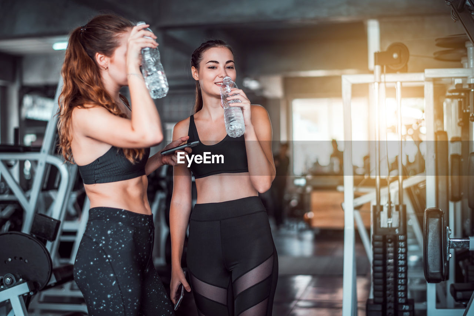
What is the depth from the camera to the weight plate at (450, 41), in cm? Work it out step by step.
Edge pixels: (435, 44), (469, 40)
True size parallel to the image plane ≈ 20.5 cm
Apparent size = √((469 − 435)² + (44 − 40)²) = 34 px
Focal length ≈ 450 px
Depth = focal length × true size ÷ apparent size = 450 × 20.5 ÷ 34 = 271.3 cm
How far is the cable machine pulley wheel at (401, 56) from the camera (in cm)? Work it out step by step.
Edge pixels: (398, 42), (398, 71)
True size parallel to the image plane ≈ 17.4 cm
Apparent size = 71 − 42 = 29 px
Depth = focal length × true size ÷ apparent size = 450 × 17.4 ÷ 29 = 270.0 cm
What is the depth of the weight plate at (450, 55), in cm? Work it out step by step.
Edge pixels: (433, 55), (466, 55)
True size parallel to the image plane ≈ 21.1 cm
Apparent size = 466 − 433 = 33 px
Depth = focal length × true size ÷ apparent size = 450 × 21.1 ÷ 33 = 287.7 cm
